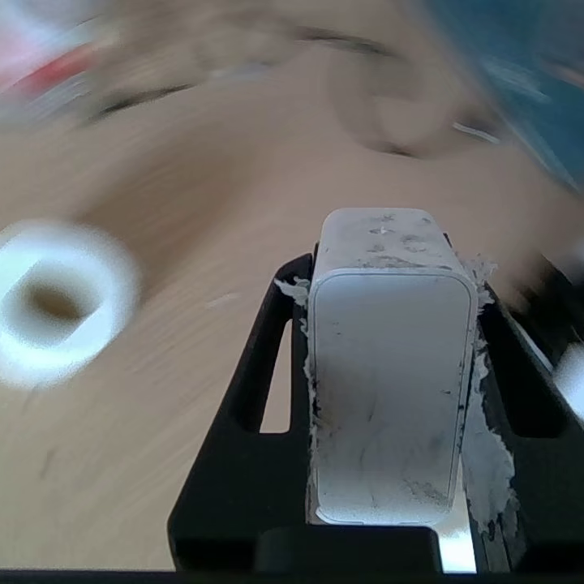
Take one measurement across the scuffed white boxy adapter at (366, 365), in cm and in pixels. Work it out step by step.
True span ≈ 3.3 cm
Endpoints: (308, 364), (471, 369)
Apparent span = √((471 − 308)² + (369 − 364)²) = 163 px
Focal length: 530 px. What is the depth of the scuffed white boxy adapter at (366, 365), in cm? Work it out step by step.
Depth = focal length × true span / apparent span = 530 × 3.3 / 163 = 10.7 cm
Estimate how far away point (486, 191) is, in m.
0.634
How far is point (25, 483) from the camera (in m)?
0.360
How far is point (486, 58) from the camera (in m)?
0.569
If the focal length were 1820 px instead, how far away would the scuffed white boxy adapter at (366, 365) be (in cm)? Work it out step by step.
Depth = focal length × true span / apparent span = 1820 × 3.3 / 163 = 36.8 cm
